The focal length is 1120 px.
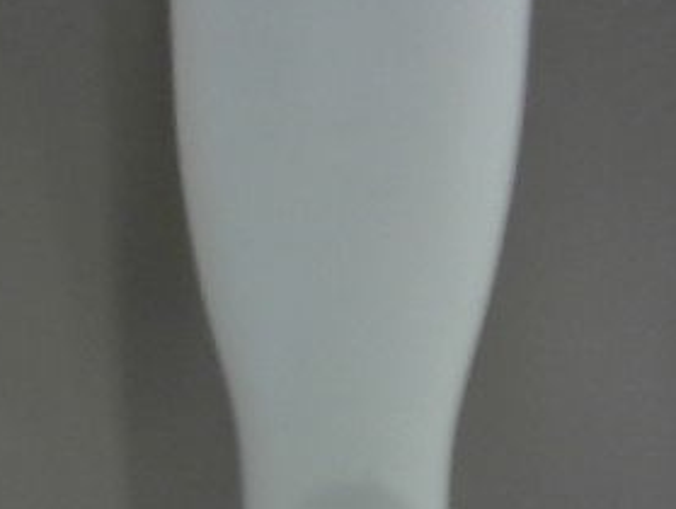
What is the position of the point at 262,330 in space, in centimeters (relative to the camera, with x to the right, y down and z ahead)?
(-1.0, 1.0, 15.0)

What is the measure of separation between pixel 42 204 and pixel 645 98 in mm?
129

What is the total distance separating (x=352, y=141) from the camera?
0.482 ft

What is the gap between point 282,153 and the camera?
5.78 inches

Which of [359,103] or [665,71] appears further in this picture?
[665,71]

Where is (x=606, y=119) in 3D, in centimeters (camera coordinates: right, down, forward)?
(5.4, -2.7, 23.7)

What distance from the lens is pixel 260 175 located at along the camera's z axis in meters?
0.148

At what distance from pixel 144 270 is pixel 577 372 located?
0.097 m

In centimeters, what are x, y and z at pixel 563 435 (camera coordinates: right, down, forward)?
(4.9, 4.0, 24.8)

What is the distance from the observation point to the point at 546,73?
0.775ft

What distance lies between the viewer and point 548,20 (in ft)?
0.769

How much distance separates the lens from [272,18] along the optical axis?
0.477 ft

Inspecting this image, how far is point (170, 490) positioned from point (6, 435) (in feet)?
0.132

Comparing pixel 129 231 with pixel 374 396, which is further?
pixel 129 231

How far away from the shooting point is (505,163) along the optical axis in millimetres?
163

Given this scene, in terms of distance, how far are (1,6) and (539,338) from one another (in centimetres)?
13.5

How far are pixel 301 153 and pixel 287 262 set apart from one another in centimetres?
1.4

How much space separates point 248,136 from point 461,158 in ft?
0.095

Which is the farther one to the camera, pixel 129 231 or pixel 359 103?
pixel 129 231

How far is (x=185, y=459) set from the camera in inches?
9.88

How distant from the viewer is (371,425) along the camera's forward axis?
0.502 ft
